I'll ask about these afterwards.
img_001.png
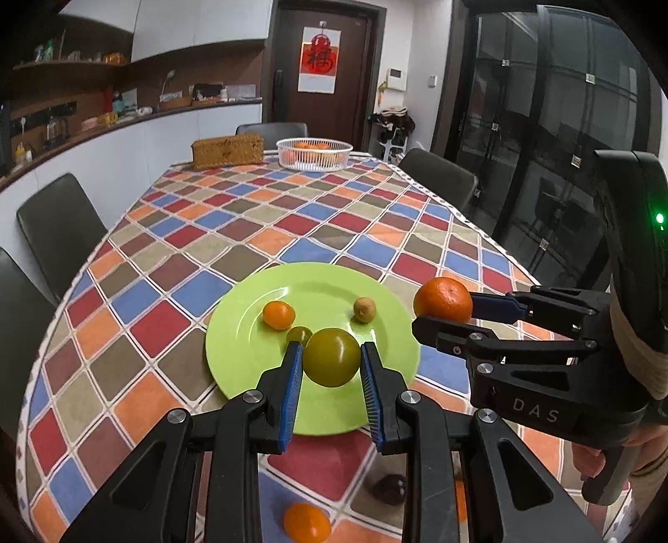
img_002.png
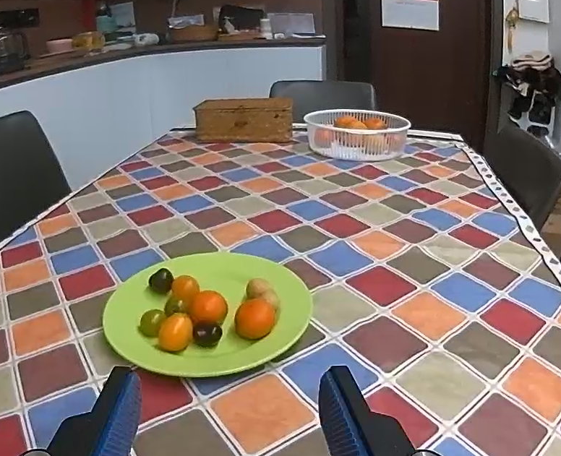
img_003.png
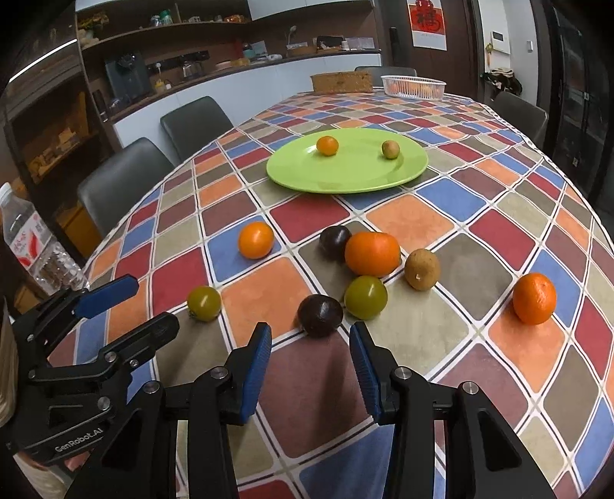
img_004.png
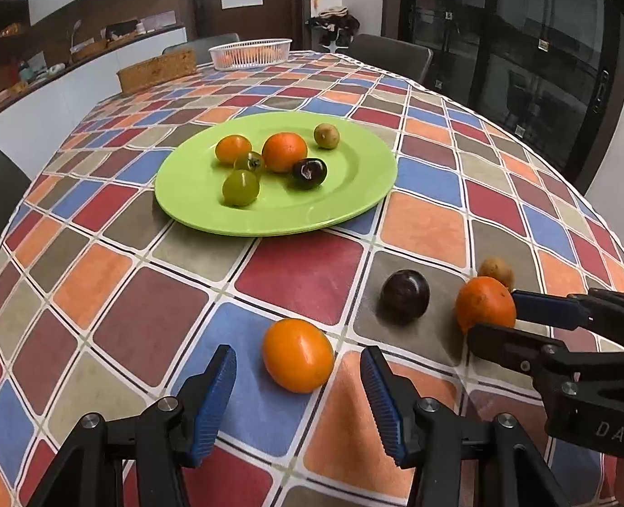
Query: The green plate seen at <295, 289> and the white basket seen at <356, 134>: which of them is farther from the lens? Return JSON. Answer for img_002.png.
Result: {"estimate": "white basket"}
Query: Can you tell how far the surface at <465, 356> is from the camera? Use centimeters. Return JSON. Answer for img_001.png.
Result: {"estimate_cm": 11.1}
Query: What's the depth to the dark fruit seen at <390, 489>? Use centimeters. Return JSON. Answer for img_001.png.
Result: {"estimate_cm": 13.8}
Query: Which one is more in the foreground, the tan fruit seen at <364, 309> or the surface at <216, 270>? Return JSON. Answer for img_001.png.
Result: {"estimate": "tan fruit seen at <364, 309>"}
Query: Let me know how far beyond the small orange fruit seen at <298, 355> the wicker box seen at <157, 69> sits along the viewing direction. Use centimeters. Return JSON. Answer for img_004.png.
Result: {"estimate_cm": 50.6}
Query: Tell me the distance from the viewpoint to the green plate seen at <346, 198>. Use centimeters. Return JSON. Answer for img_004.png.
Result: {"estimate_cm": 19.9}
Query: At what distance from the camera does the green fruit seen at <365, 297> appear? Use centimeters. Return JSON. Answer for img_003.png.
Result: {"estimate_cm": 14.1}
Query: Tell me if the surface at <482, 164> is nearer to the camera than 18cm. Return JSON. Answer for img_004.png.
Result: {"estimate": false}
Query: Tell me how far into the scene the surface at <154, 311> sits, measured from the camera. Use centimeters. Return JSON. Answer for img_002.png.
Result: {"estimate_cm": 42.4}
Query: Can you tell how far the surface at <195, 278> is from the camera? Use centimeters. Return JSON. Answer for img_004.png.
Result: {"estimate_cm": 16.7}
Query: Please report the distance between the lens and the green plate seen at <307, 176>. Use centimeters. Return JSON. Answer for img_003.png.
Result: {"estimate_cm": 28.1}
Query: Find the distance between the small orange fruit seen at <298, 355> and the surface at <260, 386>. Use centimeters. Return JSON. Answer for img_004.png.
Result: {"estimate_cm": 3.2}
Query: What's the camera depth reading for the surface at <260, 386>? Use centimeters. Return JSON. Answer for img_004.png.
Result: {"estimate_cm": 12.4}
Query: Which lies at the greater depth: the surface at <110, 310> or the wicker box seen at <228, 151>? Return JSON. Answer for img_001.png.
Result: {"estimate": "wicker box seen at <228, 151>"}
